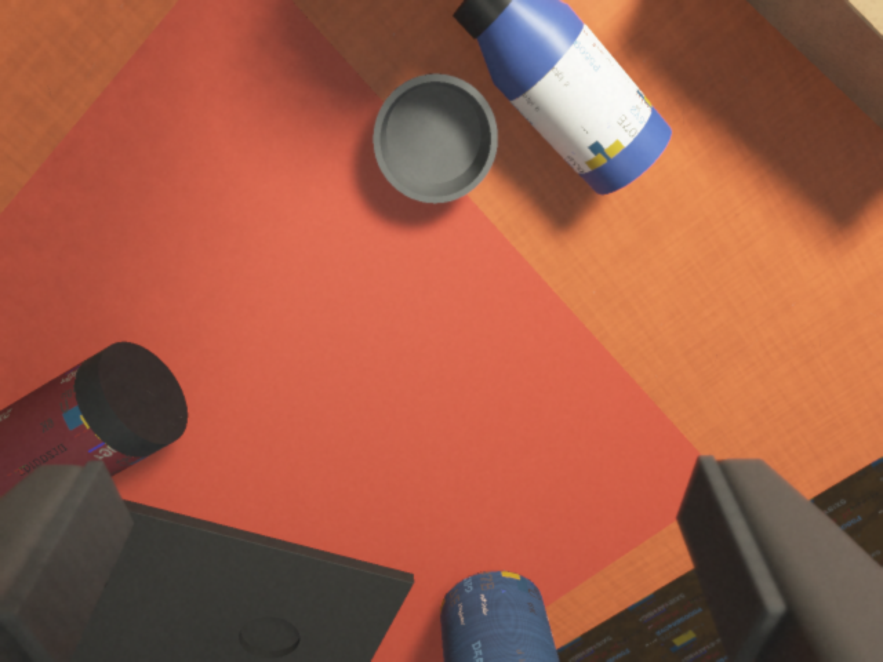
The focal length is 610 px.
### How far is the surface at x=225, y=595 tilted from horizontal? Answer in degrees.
Approximately 0 deg.

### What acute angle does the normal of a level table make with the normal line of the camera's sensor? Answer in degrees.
Approximately 26 deg.

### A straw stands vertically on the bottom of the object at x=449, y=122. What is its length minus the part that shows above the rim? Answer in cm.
Approximately 1.6cm.

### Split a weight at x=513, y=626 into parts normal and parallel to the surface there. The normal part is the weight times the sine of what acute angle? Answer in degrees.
Approximately 0 deg.

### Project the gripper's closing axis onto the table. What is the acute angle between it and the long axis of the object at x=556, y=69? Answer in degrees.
Approximately 44 deg.

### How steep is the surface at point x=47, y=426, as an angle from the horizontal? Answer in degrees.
Approximately 34 deg.

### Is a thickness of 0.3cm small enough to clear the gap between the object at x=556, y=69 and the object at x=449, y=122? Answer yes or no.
Yes.

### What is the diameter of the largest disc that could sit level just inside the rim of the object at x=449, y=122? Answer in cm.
Approximately 5.1cm.

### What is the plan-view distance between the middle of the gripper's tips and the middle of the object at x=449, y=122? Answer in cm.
Approximately 2.8cm.

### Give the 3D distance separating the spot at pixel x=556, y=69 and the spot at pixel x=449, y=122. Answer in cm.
Approximately 6.1cm.

